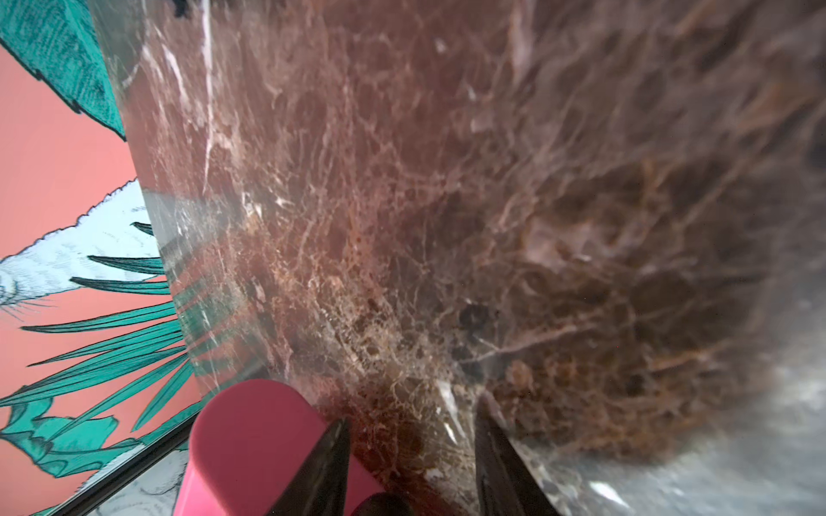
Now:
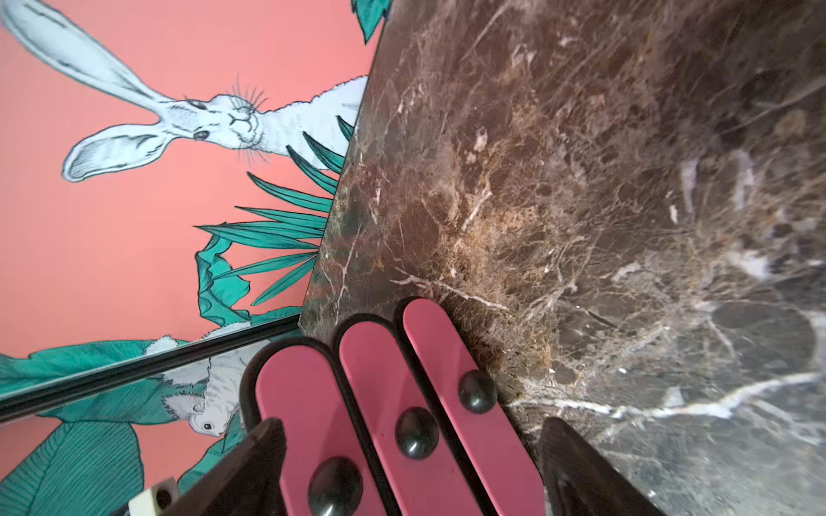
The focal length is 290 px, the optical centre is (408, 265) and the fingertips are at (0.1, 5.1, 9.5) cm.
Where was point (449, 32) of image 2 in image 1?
[178, 155]
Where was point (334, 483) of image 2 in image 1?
out of view
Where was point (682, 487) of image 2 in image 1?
out of view
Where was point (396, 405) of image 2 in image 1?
out of view
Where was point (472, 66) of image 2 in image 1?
[215, 203]
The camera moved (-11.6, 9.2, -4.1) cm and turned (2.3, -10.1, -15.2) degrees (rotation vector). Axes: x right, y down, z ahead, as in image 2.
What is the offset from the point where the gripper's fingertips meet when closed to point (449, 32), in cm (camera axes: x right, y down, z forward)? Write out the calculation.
Match in image 1: (178, 155)
Lens distortion: small
Corrected for the turn = (178, 155) rotated by (-2.3, 10.1, 15.2) degrees = (284, 135)
Parallax in x = 284 - 449 = -165 px
Pixels from centre = 284 - 408 = -124 px
Depth = (focal length × move right - pixels from centre × move ahead) / parallax = (290 × (-11.6) - (-124) × (-4.1)) / (-165) = (-3364 - 508.4) / (-165) = -3872.4 / (-165) = 23.5 cm
Right of the camera ≈ 3.3 cm
Down from the camera ≈ -17.7 cm
From the fingertips = (right, down, depth) - fingertips = (3.3, -17.7, 23.5) - (0.1, 5.1, 9.5) = (3.2, -22.8, 14.0) cm
Between the fingers? no
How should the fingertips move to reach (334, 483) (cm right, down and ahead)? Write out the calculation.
Match in image 1: out of view, so can't triangulate
Depth ≈ 16.1 cm
Right of the camera ≈ -4.2 cm
Down from the camera ≈ 11.4 cm
From the fingertips = (right, down, depth) - fingertips = (-4.2, 11.4, 16.1) - (0.1, 5.1, 9.5) = (-4.3, 6.3, 6.6) cm
Between the fingers? no
